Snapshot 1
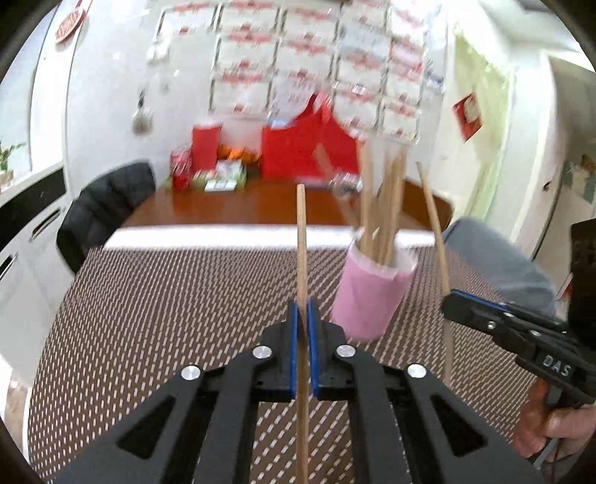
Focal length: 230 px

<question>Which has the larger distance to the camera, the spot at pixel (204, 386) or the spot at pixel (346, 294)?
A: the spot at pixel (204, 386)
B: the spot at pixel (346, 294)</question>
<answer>B</answer>
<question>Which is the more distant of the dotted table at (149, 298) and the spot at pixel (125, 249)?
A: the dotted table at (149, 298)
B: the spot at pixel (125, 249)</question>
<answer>B</answer>
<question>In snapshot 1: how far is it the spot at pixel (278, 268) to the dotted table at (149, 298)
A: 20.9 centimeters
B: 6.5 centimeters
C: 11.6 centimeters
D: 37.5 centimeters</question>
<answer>A</answer>
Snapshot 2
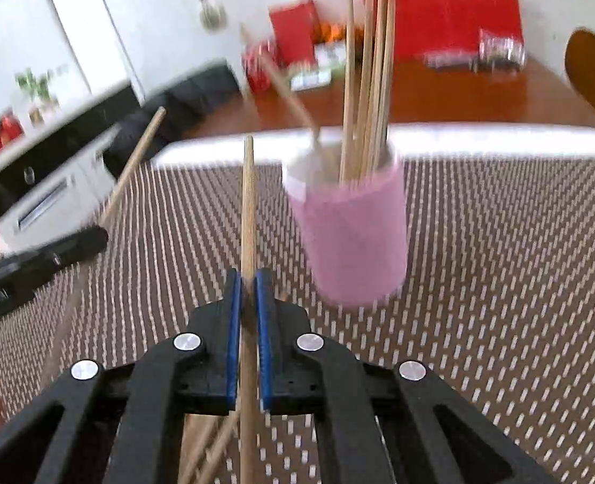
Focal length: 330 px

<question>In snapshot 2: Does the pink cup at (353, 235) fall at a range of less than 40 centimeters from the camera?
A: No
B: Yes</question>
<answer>B</answer>
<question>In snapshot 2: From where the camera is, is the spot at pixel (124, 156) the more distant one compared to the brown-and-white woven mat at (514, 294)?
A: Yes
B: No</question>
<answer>A</answer>
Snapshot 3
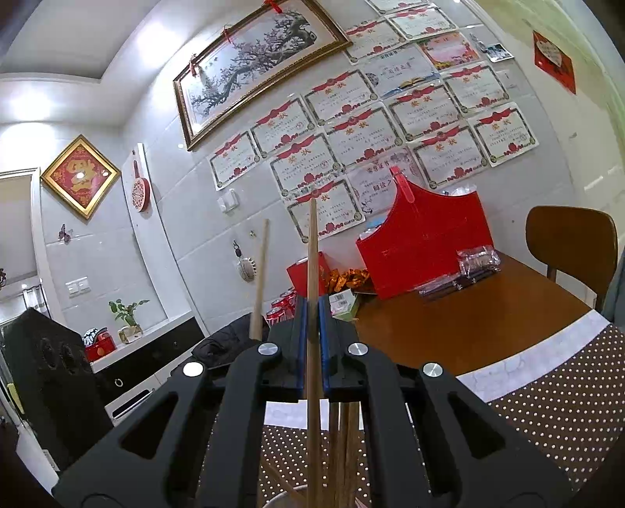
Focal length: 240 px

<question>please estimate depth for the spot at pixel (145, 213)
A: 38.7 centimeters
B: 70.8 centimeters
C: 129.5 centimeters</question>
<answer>C</answer>
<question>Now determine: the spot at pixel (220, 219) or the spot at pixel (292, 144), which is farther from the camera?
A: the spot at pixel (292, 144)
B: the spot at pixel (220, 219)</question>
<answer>B</answer>
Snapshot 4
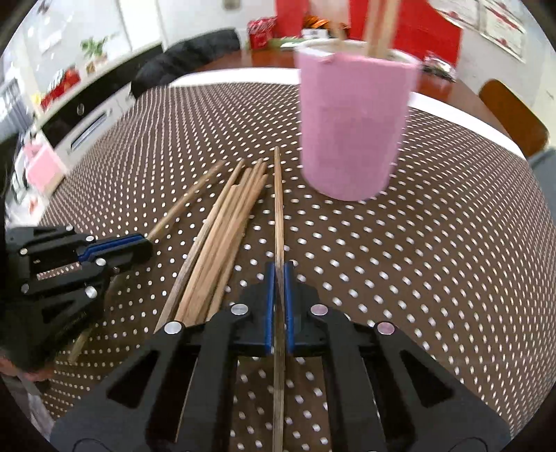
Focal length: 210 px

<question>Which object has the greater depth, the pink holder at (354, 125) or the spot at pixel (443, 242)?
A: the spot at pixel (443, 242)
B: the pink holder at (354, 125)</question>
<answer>A</answer>
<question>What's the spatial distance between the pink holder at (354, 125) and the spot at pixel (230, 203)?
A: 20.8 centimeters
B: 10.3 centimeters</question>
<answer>B</answer>
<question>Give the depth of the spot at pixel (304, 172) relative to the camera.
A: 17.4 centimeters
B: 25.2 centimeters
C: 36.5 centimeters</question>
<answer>A</answer>
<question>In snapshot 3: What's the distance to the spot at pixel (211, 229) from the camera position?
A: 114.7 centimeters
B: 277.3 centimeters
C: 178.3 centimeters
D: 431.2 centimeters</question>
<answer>A</answer>
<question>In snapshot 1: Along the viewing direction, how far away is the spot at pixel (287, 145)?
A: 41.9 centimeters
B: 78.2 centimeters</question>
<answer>B</answer>
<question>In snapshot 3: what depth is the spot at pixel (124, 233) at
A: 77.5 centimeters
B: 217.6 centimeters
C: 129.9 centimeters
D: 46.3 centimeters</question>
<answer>C</answer>
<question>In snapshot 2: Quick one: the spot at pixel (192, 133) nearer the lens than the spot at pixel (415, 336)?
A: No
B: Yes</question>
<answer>A</answer>
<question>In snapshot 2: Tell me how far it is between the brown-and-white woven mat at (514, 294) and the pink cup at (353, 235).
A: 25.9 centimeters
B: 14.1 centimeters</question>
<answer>B</answer>
